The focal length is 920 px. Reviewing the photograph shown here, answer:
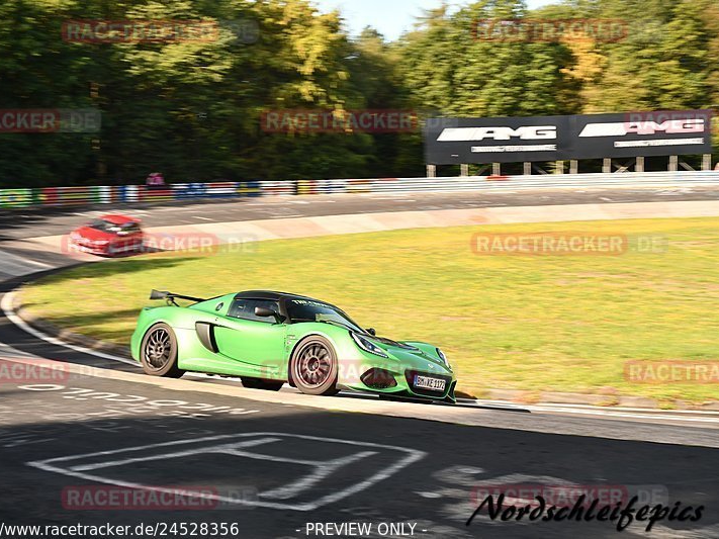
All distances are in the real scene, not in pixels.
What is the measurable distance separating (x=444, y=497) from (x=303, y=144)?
56.4m

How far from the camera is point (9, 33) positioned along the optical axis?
47968 millimetres

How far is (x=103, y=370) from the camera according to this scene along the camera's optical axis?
12490mm

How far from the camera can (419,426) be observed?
29.9ft

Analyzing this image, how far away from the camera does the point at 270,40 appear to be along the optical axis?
60.6 m

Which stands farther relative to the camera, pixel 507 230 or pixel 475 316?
pixel 507 230

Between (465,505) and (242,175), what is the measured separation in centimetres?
5669

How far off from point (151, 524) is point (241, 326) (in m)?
6.35

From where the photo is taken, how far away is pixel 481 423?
9428 mm

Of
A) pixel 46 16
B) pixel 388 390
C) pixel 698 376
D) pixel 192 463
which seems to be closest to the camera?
pixel 192 463

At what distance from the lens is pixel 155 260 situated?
97.5ft

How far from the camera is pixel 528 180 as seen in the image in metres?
52.6

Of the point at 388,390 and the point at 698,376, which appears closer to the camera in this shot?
the point at 388,390

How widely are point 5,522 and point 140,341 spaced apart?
7.43 meters

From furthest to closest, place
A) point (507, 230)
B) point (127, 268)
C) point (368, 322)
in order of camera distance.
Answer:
point (507, 230) → point (127, 268) → point (368, 322)

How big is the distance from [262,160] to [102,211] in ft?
69.6

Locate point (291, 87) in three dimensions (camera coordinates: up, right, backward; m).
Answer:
(11.81, -4.40, -59.66)

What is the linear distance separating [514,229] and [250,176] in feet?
93.2

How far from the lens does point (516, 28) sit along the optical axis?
214 ft

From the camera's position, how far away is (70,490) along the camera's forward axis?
6320mm

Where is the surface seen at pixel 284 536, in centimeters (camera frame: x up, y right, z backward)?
(-160, -45, -550)

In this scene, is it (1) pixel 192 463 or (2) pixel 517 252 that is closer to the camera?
(1) pixel 192 463

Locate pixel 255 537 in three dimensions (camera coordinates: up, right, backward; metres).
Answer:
(-1.60, -0.62, -5.49)
